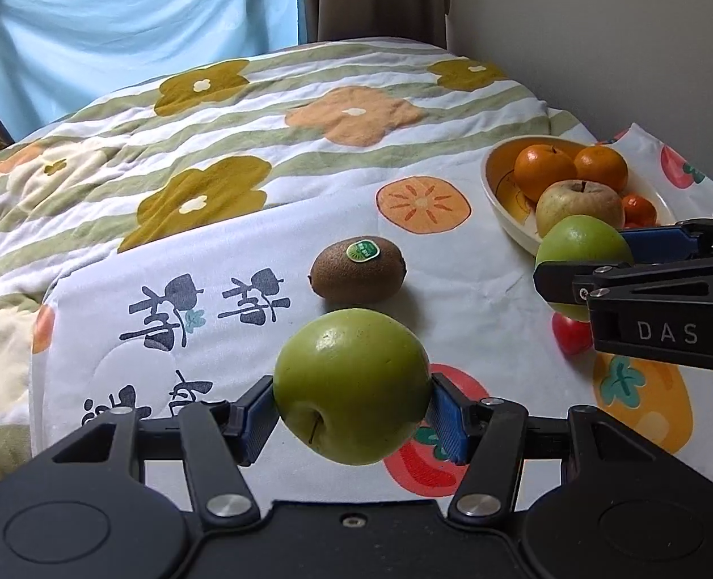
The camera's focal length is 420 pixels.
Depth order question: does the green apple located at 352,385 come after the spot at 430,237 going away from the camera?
no

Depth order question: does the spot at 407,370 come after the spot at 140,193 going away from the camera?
no

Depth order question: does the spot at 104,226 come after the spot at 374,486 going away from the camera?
yes

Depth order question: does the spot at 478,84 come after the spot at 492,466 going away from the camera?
yes

